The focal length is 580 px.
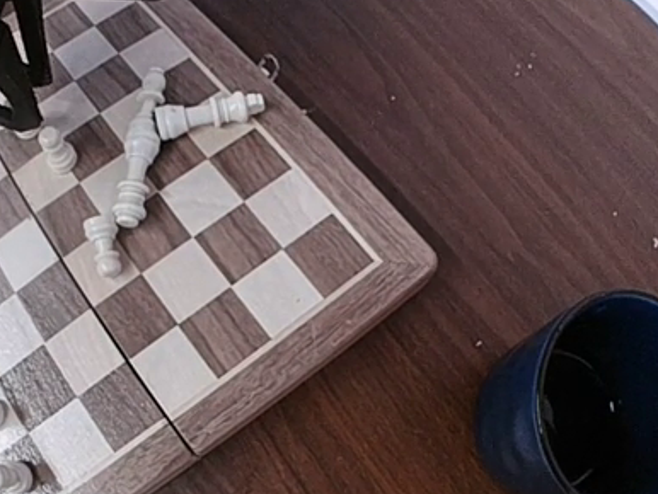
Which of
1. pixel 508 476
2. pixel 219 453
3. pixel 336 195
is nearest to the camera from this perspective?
pixel 508 476

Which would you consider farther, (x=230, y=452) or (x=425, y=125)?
(x=425, y=125)

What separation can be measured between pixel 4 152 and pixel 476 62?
287 millimetres

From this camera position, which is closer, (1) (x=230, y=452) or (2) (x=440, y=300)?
(1) (x=230, y=452)

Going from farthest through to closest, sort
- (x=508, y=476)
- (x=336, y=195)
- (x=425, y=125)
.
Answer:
(x=425, y=125) → (x=336, y=195) → (x=508, y=476)

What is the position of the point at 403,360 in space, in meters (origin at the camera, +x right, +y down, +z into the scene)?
(0.037, 0.055, 0.279)

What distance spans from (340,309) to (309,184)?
2.50 inches

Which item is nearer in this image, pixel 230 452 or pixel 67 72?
pixel 230 452

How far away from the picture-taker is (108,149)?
11.00 inches

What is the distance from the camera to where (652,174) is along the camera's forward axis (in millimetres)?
332

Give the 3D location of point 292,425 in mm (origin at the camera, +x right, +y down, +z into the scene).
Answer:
(-16, 84, 264)

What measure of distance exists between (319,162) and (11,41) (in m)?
0.156

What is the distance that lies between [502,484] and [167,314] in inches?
6.96

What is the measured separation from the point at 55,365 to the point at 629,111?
0.374 m

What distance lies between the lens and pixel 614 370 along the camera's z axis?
0.255 metres

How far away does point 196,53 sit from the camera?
0.306 meters

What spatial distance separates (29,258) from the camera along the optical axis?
0.255 meters

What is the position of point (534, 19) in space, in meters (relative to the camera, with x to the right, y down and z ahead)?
(0.147, -0.158, 0.370)

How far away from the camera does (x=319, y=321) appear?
0.256m

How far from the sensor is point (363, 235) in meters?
0.273

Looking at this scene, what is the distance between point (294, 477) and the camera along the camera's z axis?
25.5cm

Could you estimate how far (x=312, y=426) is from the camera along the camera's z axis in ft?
0.867

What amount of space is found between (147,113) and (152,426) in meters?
0.150
